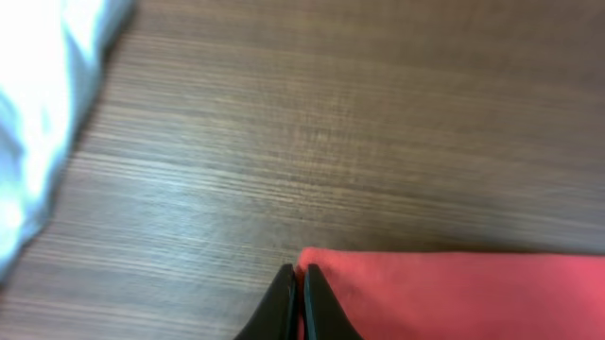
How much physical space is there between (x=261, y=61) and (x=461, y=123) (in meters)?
0.114

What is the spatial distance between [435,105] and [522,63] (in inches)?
2.26

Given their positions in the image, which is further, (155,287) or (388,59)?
(388,59)

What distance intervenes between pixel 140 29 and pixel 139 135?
65 mm

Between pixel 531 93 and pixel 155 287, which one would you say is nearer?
pixel 155 287

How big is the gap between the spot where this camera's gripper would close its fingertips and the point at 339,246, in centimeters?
5.8

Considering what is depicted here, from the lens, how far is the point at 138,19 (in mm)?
178

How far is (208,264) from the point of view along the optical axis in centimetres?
14.8

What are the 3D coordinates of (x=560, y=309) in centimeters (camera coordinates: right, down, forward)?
(12.0, 6.5, 14.1)

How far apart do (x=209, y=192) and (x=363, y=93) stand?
0.097 metres

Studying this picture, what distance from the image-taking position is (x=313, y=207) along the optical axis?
0.154m

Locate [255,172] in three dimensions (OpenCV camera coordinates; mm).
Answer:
(-24, 1, 158)

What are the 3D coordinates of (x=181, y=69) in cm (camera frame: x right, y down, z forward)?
(-6.8, -5.7, 17.1)

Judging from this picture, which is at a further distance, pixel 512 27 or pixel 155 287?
pixel 512 27

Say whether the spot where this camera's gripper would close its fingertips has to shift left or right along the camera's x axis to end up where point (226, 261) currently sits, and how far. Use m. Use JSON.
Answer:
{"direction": "left", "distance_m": 0.036}

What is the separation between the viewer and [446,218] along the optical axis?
0.500 feet

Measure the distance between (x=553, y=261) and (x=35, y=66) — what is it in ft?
0.912

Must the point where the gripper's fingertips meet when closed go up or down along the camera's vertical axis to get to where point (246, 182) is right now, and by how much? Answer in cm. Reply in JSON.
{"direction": "up", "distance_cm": 2.8}

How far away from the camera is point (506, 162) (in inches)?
6.24

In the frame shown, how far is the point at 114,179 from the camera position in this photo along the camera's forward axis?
0.516 feet

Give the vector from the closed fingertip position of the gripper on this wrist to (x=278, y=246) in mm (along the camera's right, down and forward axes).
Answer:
(-11, 3, 55)

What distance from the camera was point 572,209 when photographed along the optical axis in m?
0.153

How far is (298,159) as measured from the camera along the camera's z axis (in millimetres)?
159

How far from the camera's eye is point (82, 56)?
161 millimetres
